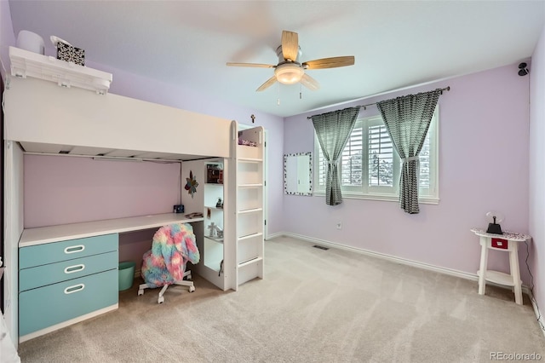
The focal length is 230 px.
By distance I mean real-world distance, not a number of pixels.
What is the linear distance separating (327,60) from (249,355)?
237 cm

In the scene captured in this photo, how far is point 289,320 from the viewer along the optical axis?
1.97m

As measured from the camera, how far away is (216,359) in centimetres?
156

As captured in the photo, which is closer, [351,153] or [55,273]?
[55,273]

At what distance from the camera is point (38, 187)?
225 cm

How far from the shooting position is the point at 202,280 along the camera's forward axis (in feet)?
9.04

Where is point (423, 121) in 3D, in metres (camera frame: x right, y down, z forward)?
(1.98, -0.79, 3.01)

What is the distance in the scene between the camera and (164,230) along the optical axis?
230 cm

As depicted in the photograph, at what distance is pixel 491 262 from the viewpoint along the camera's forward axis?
8.79 feet

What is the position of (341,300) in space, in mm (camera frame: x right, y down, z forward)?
(702, 1202, 2326)

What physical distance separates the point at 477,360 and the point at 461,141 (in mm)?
2336

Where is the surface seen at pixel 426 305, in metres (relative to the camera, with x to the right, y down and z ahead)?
(1.49, 1.21, 2.24)

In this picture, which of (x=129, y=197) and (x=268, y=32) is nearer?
(x=268, y=32)

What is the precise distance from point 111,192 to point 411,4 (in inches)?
133

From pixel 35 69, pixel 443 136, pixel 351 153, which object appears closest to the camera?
pixel 35 69

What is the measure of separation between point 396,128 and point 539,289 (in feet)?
7.15

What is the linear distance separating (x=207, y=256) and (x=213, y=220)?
0.46 meters

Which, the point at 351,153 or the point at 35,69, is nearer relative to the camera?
the point at 35,69

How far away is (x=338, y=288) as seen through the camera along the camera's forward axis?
8.46 ft

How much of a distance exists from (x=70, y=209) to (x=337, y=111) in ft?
12.7

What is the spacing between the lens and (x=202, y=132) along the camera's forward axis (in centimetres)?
234

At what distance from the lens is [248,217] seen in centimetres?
278

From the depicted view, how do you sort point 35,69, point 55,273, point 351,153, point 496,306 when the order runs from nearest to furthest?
point 35,69, point 55,273, point 496,306, point 351,153
